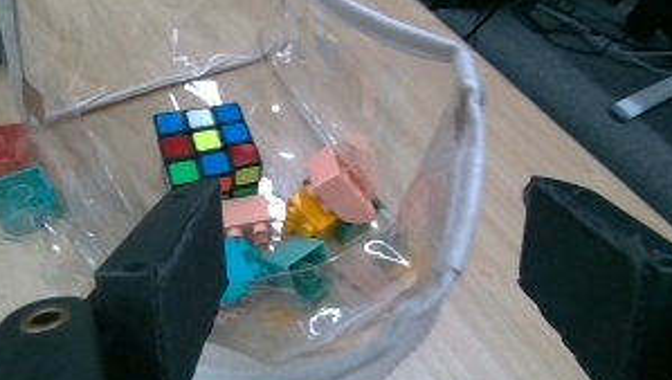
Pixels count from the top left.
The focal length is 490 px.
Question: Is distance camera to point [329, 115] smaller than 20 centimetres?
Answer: No.

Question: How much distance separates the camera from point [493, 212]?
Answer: About 38.8 centimetres.

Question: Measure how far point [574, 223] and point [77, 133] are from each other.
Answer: About 35.5 centimetres.

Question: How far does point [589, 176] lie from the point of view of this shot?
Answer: About 43.4 centimetres.

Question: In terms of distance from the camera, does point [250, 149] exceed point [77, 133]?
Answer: No.

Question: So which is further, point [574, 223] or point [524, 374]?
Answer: Point [524, 374].

